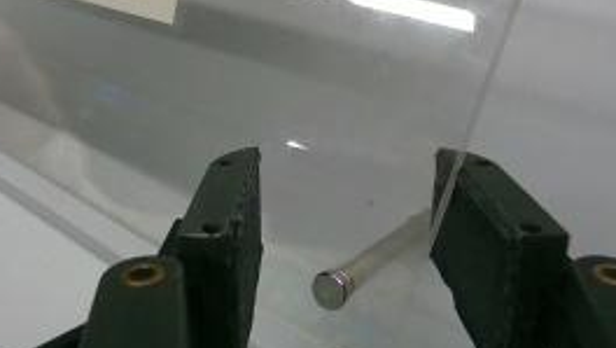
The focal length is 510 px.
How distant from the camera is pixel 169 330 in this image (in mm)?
57

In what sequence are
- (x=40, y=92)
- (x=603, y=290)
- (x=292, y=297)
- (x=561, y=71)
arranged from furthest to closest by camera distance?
(x=40, y=92) > (x=561, y=71) > (x=292, y=297) > (x=603, y=290)

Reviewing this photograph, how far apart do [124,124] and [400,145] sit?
4.34 inches

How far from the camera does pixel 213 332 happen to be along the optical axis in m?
0.076

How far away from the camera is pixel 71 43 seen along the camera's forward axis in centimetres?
23.9

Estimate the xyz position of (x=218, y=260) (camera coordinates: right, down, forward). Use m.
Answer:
(-0.013, 0.012, 0.073)

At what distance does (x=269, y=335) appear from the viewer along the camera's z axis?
148 millimetres

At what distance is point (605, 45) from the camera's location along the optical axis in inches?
7.16

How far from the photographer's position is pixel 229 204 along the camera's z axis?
0.269 ft

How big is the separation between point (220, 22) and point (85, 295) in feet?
0.423

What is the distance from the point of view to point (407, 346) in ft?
0.457

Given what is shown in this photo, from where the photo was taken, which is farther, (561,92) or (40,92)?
(40,92)

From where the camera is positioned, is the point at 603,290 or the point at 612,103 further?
the point at 612,103

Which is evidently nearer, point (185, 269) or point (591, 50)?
point (185, 269)

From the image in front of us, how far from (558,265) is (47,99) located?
216 mm

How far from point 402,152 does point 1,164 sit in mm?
159

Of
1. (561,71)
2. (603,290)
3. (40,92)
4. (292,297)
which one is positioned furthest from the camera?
(40,92)

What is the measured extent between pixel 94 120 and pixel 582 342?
0.195m

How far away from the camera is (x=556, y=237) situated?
7.2 cm

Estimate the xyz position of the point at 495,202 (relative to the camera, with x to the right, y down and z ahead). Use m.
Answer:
(0.030, 0.004, 0.081)

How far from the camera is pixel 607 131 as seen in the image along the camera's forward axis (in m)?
0.163

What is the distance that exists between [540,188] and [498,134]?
24mm

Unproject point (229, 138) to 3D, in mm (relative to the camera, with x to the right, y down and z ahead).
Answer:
(-29, -13, 192)
